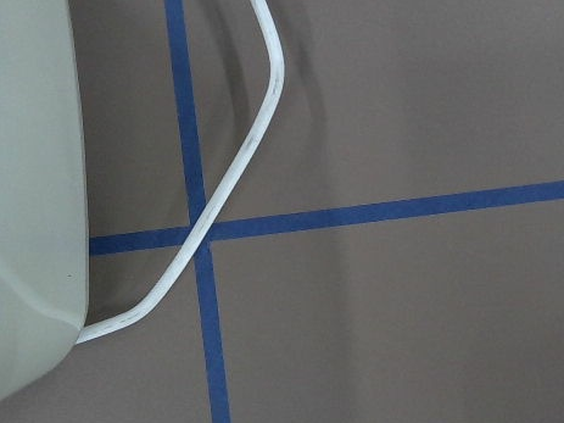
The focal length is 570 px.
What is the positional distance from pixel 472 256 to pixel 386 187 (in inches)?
2.39

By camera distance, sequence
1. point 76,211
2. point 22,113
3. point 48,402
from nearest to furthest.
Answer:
1. point 22,113
2. point 76,211
3. point 48,402

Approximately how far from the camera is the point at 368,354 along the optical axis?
307 mm

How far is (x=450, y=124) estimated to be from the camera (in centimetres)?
31.4

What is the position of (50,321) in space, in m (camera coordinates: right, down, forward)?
(-0.098, 0.046, 0.240)

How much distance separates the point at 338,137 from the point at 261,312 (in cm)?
10.5

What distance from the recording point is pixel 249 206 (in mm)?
309

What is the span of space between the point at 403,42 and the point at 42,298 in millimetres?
227

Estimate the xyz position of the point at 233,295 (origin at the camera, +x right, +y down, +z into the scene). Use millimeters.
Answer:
(-26, 46, 307)

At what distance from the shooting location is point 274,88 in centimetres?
28.3

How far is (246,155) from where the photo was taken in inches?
11.26

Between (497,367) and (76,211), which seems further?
(497,367)

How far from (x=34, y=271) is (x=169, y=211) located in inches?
3.82

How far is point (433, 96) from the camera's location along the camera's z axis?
12.39 inches

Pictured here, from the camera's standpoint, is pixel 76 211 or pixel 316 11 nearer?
pixel 76 211

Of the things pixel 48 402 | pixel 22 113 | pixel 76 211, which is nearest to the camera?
pixel 22 113

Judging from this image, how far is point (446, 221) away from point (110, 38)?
21.0cm

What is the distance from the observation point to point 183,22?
313mm

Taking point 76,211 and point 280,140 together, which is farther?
point 280,140

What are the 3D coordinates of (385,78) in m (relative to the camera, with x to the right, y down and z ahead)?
(0.058, -0.074, 0.314)

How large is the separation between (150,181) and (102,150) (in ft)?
0.100

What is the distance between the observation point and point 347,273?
0.309m

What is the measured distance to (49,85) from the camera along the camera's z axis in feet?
0.824
